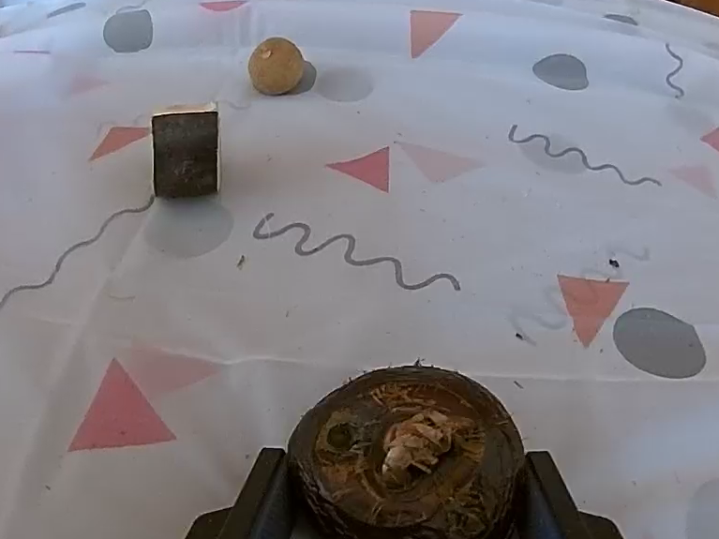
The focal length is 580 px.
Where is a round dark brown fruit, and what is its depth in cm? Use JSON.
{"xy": [408, 462], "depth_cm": 10.2}
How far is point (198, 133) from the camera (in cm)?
16.8
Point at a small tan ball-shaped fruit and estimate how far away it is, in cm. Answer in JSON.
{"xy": [277, 65], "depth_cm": 23.3}
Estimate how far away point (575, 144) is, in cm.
23.4
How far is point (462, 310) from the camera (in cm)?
16.1
